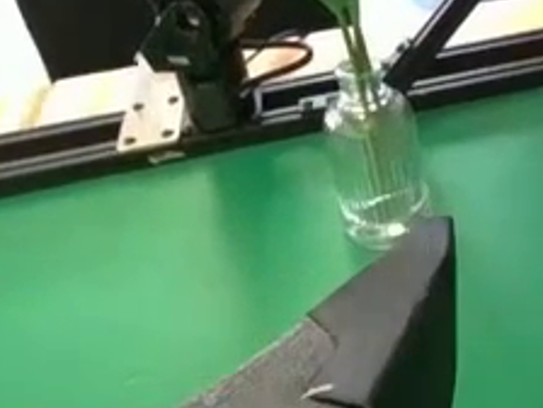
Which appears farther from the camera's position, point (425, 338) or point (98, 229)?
point (98, 229)

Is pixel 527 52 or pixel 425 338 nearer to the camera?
pixel 425 338

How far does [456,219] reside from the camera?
543mm

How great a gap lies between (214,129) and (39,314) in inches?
7.69

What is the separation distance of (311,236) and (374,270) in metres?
0.483

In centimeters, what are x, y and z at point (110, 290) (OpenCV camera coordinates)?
(-10.2, 5.6, 57.8)

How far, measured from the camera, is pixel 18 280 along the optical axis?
60.9 cm

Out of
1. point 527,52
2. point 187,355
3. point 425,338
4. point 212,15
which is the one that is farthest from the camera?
point 527,52

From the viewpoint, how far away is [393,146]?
1.653 ft

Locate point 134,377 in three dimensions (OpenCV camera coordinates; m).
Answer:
(-0.075, 0.100, 0.510)

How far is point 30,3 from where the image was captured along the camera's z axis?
186.9cm

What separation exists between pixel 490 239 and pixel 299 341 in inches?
18.45

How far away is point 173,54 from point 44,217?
157 millimetres

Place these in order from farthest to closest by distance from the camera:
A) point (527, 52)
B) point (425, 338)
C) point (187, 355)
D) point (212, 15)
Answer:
point (527, 52), point (212, 15), point (187, 355), point (425, 338)

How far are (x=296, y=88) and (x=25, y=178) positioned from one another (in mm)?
225

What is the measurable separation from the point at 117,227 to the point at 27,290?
72 millimetres

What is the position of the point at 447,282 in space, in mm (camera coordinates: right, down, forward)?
(20, 9, 87)

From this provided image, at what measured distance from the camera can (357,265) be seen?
535 millimetres

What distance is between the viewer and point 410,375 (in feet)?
0.239

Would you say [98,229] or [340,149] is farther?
[98,229]

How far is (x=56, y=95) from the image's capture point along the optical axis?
819mm

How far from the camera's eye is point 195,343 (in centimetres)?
51.9

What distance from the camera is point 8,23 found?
3152mm
